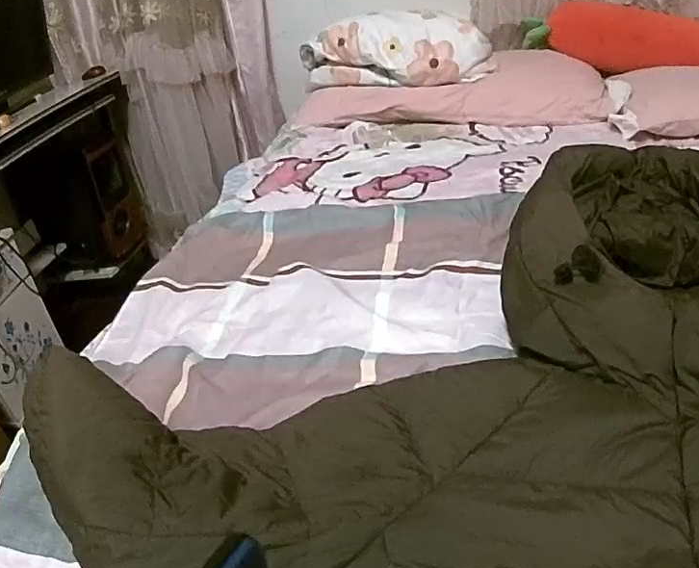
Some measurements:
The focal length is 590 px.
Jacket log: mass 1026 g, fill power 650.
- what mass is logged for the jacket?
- The jacket's logged mass is 1026 g.
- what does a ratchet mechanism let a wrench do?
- Turn freely one way, drive the other
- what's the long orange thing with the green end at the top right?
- It's a plush cushion shaped like a carrot.
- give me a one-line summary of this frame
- A bedroom with a dark puffy garment spread across a bed that has patterned bedding and pillows, next to a desk and lacy curtains.
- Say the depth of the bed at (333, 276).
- 70.1 centimetres
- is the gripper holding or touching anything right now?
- It doesn't appear to be holding anything; only a dark blue tip shows at the bottom edge, in front of the jacket.
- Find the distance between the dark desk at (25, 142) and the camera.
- 139.6 centimetres
